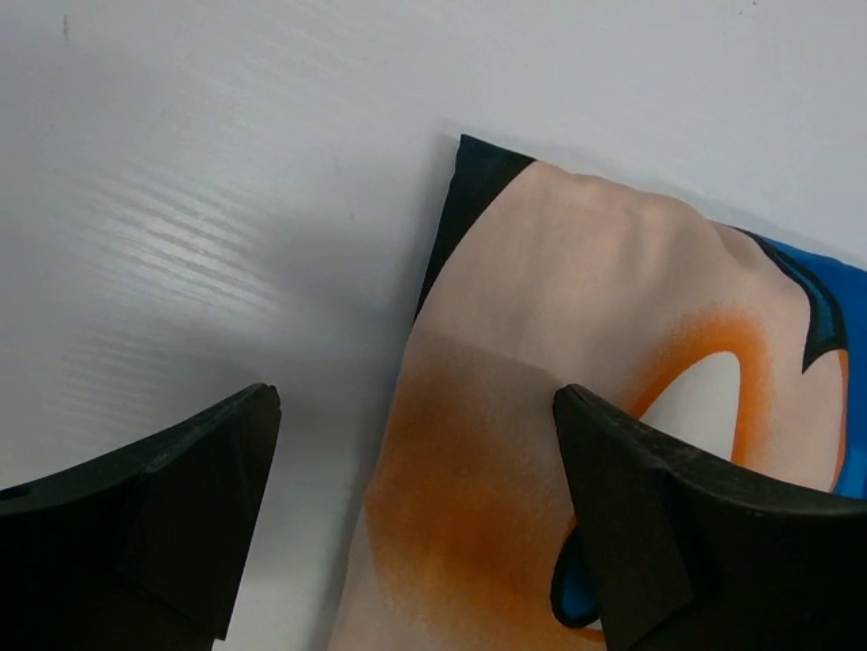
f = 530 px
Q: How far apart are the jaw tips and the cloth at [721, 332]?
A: 0.081 meters
